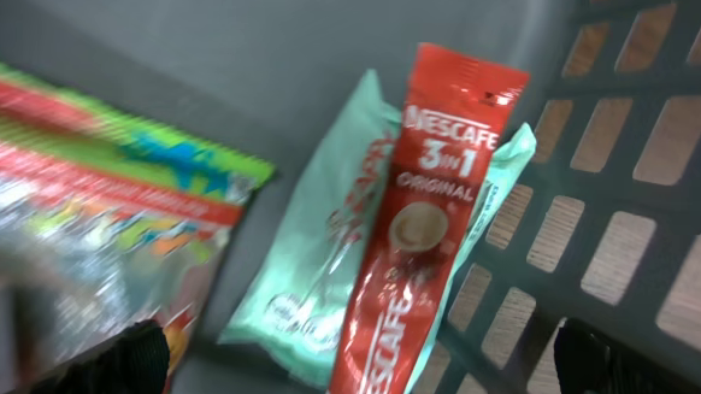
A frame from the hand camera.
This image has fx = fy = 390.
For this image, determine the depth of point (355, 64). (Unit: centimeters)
around 15.5 centimeters

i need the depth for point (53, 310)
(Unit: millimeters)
around 124 millimeters

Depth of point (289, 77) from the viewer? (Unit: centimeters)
around 15.1 centimeters

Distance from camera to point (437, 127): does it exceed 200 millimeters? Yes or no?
no

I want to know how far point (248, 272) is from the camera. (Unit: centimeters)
around 16.0 centimeters

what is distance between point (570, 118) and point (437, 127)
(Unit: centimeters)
around 6.4 centimeters

